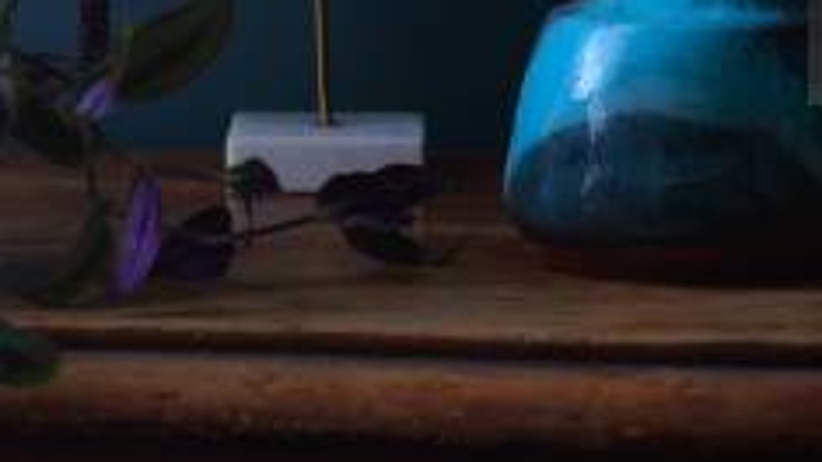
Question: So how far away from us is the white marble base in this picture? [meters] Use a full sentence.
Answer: The camera is separated from the white marble base by 1.96 metres.

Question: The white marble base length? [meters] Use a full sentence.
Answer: The longest visible dimension of the white marble base is 0.08 metres.

